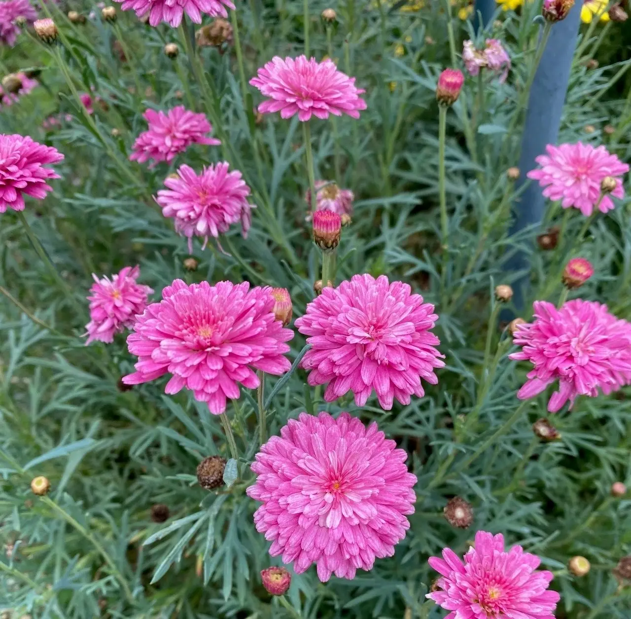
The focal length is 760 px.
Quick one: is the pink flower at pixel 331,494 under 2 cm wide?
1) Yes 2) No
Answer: 2
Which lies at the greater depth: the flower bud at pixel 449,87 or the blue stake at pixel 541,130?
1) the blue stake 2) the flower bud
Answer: 1
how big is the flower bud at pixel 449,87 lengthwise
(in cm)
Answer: 1.4 cm
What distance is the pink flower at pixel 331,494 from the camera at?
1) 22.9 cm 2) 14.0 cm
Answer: 1
